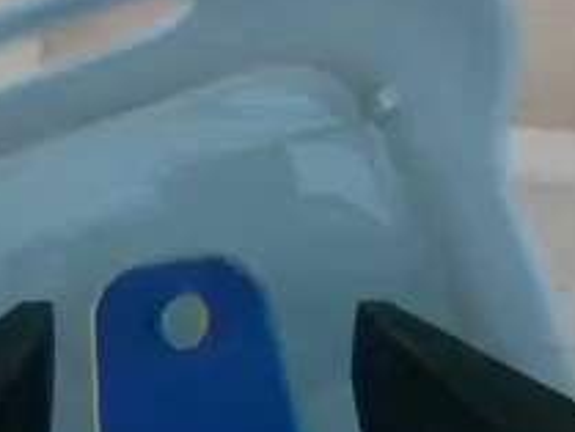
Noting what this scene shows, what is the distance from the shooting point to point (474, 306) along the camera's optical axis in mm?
202

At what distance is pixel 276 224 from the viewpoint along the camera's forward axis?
200mm

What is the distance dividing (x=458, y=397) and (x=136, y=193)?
126 millimetres

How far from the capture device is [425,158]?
19.4 cm

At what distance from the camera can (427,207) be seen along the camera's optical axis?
0.201 m

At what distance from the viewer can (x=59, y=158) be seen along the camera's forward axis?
19.6cm

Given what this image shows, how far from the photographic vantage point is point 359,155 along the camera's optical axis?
0.201m

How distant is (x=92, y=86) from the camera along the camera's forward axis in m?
0.183

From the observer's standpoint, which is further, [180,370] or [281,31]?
[281,31]

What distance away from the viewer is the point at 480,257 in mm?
198

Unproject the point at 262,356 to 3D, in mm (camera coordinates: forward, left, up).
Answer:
(152, 5, -23)

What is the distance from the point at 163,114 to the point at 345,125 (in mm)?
40

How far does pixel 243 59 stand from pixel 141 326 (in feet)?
0.210

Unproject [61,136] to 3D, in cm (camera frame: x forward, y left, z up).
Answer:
(19.5, 5.1, 1.8)

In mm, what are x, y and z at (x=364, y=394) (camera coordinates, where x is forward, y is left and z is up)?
(105, -8, -20)

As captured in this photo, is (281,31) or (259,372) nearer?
(259,372)

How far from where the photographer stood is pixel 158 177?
0.198m

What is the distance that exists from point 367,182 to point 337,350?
0.123 ft
